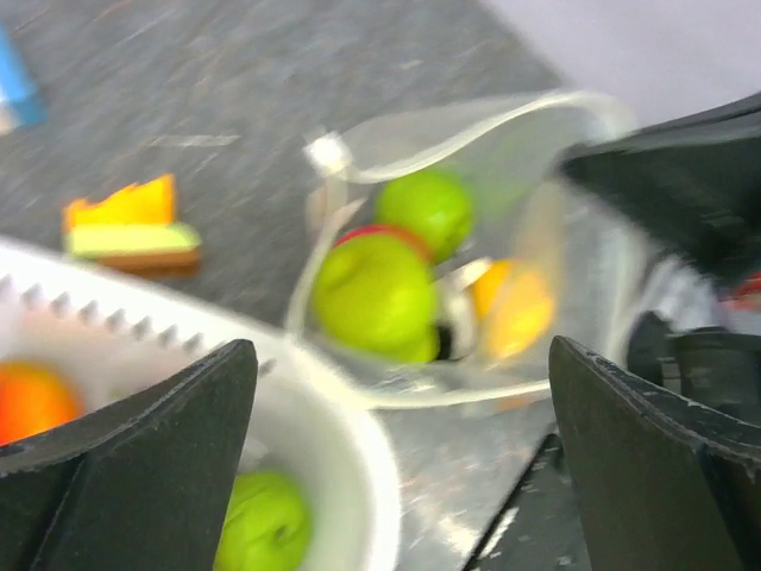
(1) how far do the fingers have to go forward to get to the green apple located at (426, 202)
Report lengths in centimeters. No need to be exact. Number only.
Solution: 20
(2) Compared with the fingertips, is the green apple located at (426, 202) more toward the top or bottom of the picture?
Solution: top
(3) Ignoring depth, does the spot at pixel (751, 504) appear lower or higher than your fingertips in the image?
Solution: lower
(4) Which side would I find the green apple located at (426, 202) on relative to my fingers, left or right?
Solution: right
